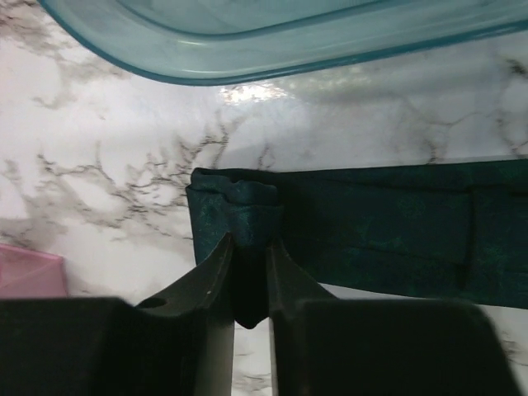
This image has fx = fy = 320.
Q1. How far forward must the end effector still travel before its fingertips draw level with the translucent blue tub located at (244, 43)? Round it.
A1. 8cm.

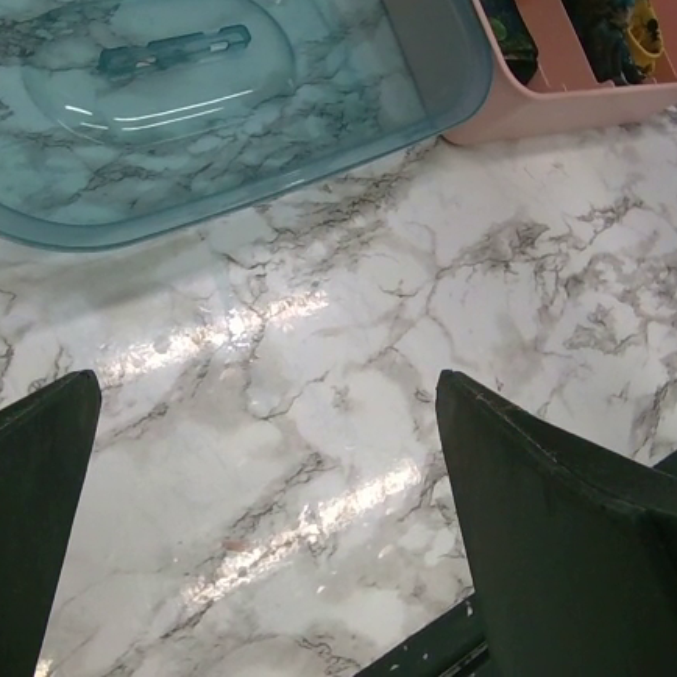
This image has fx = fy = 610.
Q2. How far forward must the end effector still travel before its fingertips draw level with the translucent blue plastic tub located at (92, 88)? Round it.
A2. 25cm.

